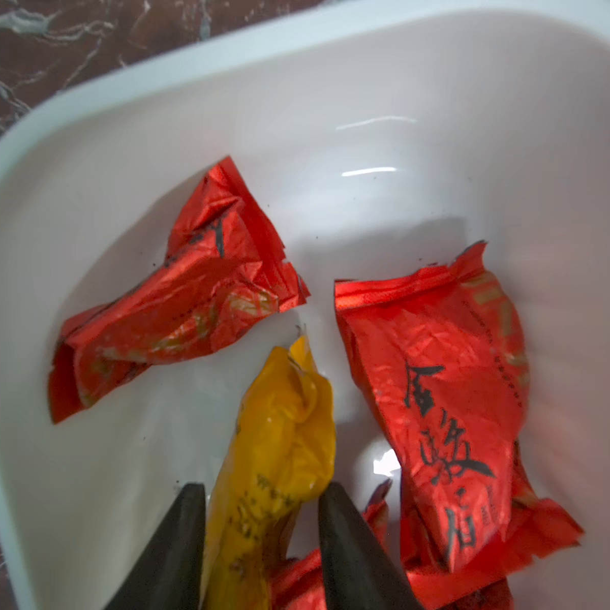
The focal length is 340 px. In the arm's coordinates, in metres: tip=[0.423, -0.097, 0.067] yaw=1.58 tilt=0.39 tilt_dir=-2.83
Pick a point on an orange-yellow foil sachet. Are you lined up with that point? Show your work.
Orange-yellow foil sachet: at (276, 471)
Where the gripper would land: (260, 497)
Gap right in the picture ≈ 0.005 m
Gap up in the picture ≈ 0.012 m
Picture right, in the arm's axes = (cos(yaw), sin(yaw)) = (cos(1.58), sin(1.58)) = (-0.009, 1.000)
Picture up, in the arm's axes = (-sin(yaw), cos(yaw)) = (-1.000, -0.009)
Move = gap right × picture right + gap up × picture up = 0.005 × (-0.009, 1.000) + 0.012 × (-1.000, -0.009) = (-0.012, 0.005) m
New position = tip + move = (0.423, -0.097) + (-0.012, 0.005) = (0.411, -0.092) m
Distance to move = √((-0.012)² + 0.005²) = 0.013 m
Lined up (within 0.02 m)? 0.013 < 0.02, so yes
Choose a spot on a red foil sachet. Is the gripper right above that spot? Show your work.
Red foil sachet: at (225, 280)
Where the gripper would land: (260, 497)
Gap right in the picture ≈ -0.014 m
Gap up in the picture ≈ 0.056 m
Picture right, in the arm's axes = (cos(yaw), sin(yaw)) = (cos(1.58), sin(1.58)) = (-0.009, 1.000)
Picture up, in the arm's axes = (-sin(yaw), cos(yaw)) = (-1.000, -0.009)
Move = gap right × picture right + gap up × picture up = -0.014 × (-0.009, 1.000) + 0.056 × (-1.000, -0.009) = (-0.056, -0.015) m
New position = tip + move = (0.423, -0.097) + (-0.056, -0.015) = (0.367, -0.112) m
Distance to move = √((-0.056)² + (-0.015)²) = 0.058 m
Lined up (within 0.02 m)? 0.058 ≥ 0.02, so no
